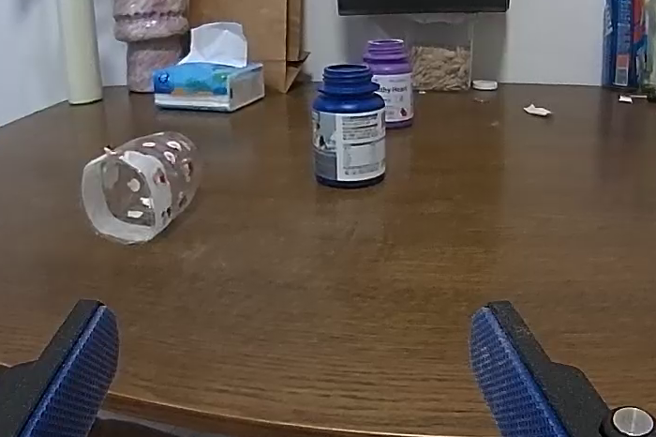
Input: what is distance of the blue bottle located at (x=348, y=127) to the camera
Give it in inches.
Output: The blue bottle located at (x=348, y=127) sits about 18.7 in away.
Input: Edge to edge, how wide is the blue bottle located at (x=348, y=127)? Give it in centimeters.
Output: Something like 6.2 cm.
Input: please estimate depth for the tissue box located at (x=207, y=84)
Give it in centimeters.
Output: That's 79.4 cm.
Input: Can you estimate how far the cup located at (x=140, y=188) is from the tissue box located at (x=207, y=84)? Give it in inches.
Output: 16.2 in or so.
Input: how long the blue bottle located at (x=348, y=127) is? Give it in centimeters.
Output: It comes to about 10.5 cm.
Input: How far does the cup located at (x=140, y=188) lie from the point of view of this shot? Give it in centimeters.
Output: Looks like 40.0 cm.
